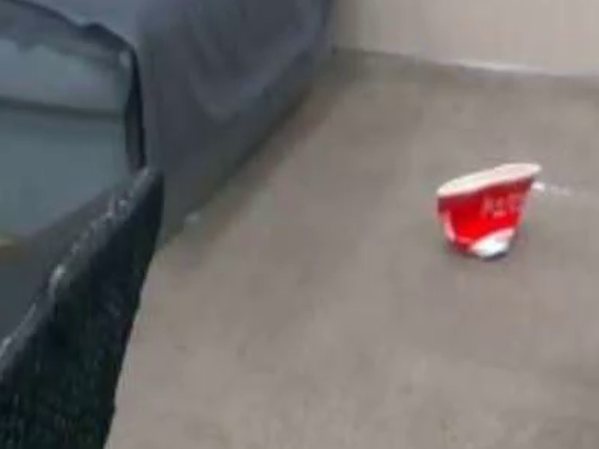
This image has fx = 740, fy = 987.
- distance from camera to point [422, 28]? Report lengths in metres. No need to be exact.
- 1.55 metres
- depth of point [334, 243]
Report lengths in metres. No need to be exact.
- 1.04 metres
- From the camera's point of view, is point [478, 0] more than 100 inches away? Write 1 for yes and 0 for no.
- 0
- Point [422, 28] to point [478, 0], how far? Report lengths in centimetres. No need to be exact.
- 13 centimetres
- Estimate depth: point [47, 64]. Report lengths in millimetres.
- 918 millimetres
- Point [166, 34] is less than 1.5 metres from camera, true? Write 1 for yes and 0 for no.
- 1
